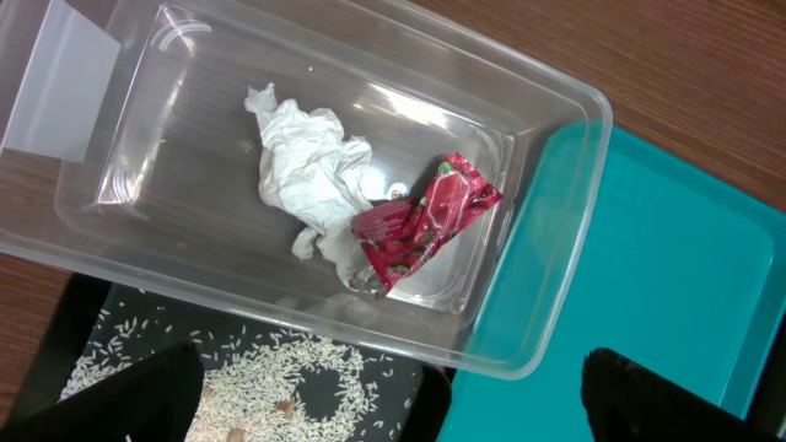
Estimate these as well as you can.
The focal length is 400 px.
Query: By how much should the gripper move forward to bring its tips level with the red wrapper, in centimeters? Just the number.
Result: 19
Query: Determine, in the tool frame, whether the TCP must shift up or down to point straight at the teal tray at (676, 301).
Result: down
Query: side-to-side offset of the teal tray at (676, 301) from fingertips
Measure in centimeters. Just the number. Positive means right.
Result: 27
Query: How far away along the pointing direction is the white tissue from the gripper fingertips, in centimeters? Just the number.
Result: 18
